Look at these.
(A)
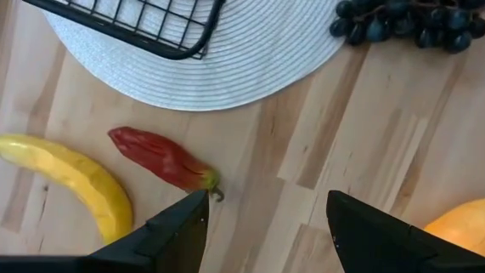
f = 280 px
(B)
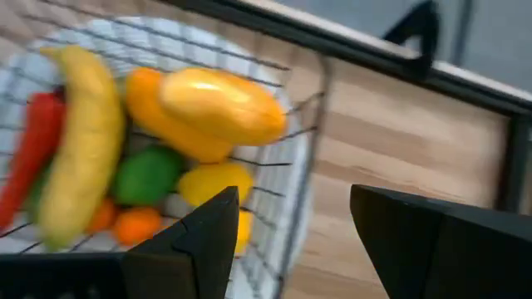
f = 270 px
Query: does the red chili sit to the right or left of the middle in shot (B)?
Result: left
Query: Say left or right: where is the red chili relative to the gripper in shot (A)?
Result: left
